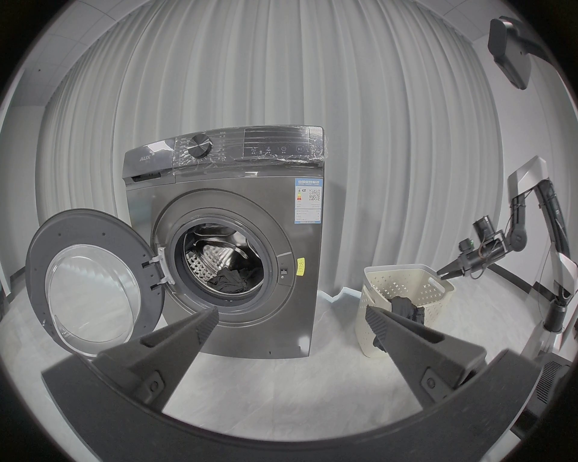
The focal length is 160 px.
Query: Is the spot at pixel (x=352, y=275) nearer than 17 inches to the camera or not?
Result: No.
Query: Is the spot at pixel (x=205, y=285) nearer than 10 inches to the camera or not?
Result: No.
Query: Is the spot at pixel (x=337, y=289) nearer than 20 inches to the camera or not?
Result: No.
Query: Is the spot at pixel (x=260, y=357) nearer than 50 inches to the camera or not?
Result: Yes.
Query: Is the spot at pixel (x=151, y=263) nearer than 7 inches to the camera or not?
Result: No.
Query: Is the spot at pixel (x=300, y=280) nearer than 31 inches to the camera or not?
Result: Yes.
